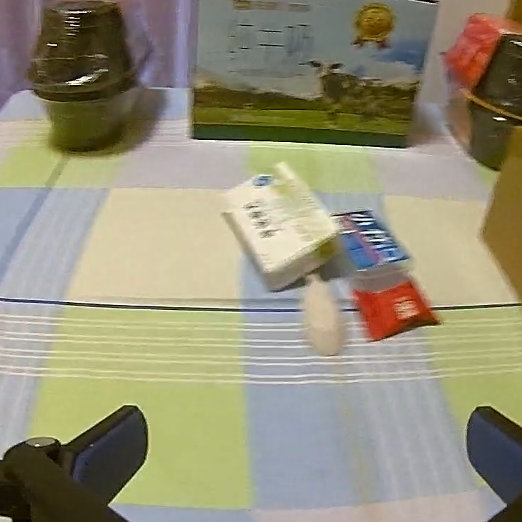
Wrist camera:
Robot gripper fingers open to 17 mm: is the red packet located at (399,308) too wide to fit between them? (Y/N)
Y
Which horizontal direction should the red packet be moved so that it is in the centre of the image, not off to one side?
left
